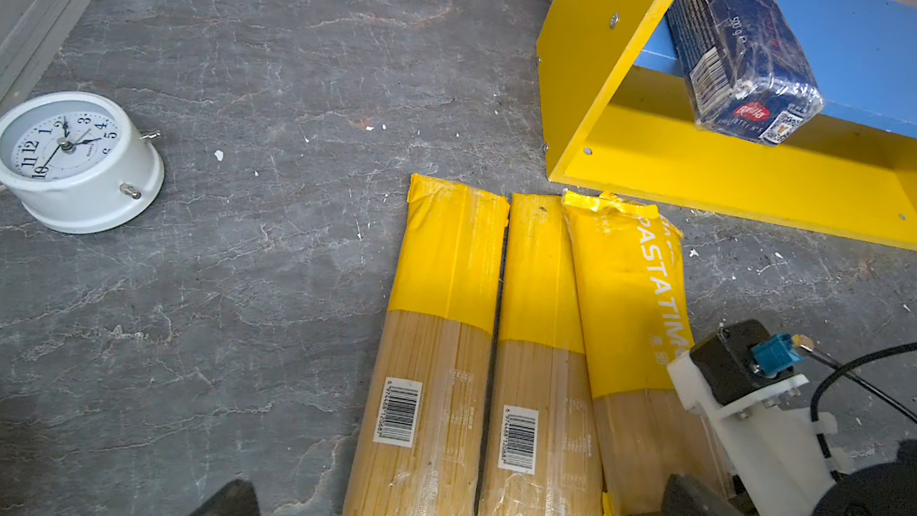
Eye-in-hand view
Input: From where the fingers are now, what move reaches the white alarm clock? Give all three directions.
Output: To land the fingertips on the white alarm clock, translate the gripper 262 millimetres to the left, 25 millimetres up and 228 millimetres forward.
